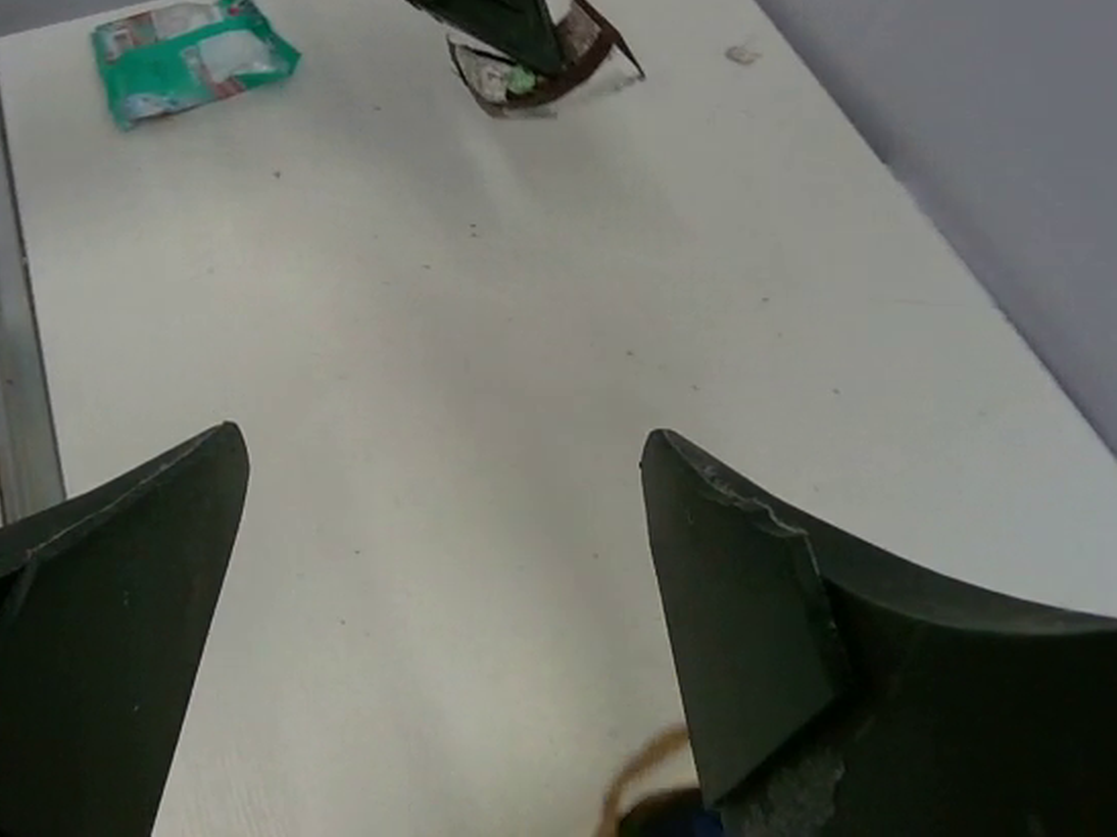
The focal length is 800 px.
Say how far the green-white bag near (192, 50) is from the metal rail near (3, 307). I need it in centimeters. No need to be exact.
Roughly 28 cm.

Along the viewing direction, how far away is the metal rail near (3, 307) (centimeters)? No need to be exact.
It's roughly 62 cm from the lens.

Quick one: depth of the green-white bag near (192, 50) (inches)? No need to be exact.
Roughly 28 in from the viewpoint.

